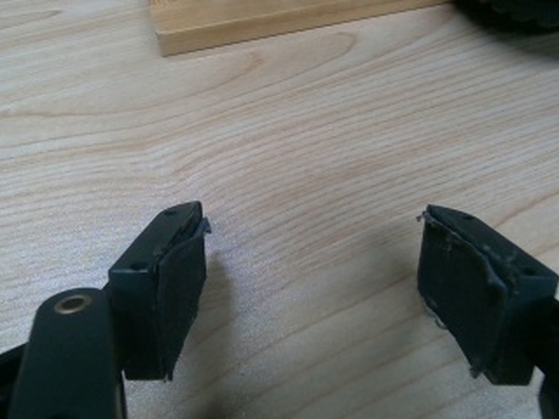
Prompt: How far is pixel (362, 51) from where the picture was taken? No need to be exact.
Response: approximately 6 inches

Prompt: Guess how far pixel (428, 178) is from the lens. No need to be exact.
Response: approximately 5 inches

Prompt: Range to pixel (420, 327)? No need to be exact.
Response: approximately 4 inches

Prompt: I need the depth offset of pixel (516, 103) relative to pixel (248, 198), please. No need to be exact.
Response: approximately 1 inch

